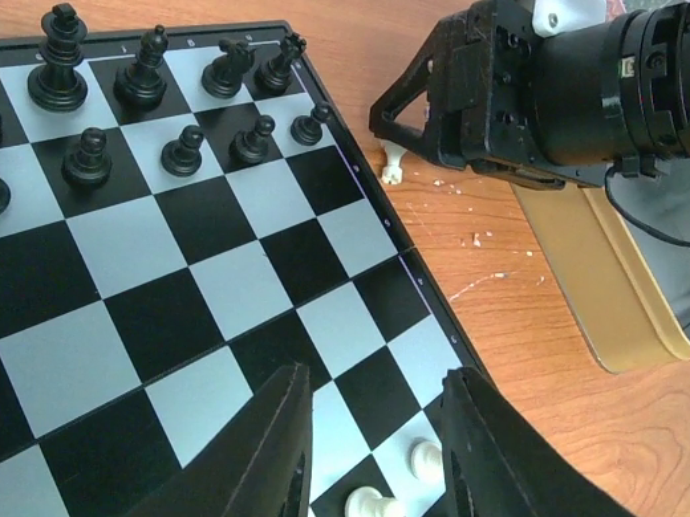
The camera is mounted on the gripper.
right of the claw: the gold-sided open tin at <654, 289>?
Yes.
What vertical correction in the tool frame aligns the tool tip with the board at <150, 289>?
1.2 inches down.
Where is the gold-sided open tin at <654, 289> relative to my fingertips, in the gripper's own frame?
6.1 inches right, 3.5 inches down, 6.8 inches forward.
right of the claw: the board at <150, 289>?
No.
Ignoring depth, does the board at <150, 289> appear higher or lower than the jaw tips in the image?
Higher.
